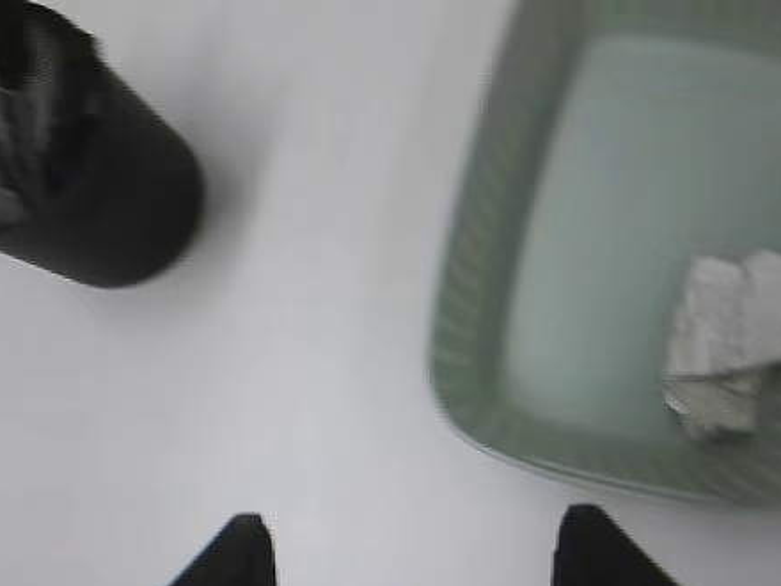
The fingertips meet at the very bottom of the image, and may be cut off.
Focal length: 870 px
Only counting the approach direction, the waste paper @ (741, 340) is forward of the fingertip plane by 7 inches.
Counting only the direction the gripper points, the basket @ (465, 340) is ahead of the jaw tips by 9 inches.
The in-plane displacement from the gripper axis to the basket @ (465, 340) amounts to 1 inch to the right and 2 inches down.
